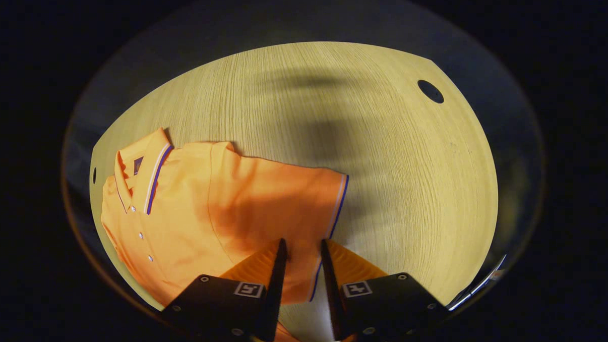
Input: how far away is the wooden table near (x=379, y=139) from the orange polo shirt near (x=188, y=211)
(in m)
Output: 0.204 m
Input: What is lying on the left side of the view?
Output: An orange collared shirt.
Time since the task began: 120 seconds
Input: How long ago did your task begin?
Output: 120 seconds ago
Input: Out of the spot at pixel (x=246, y=240) and the spot at pixel (x=401, y=134), which is closer in?
Output: the spot at pixel (x=246, y=240)
Input: The orange polo shirt near (x=188, y=211) and the wooden table near (x=379, y=139): which is further from the camera?
Output: the wooden table
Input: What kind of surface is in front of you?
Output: It is a light tabletop with a wood-grain look.
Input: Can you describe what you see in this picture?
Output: An orange shirt with a striped collar lies on a light wood-grain table, with two gripper fingers reaching in from the bottom of the view.
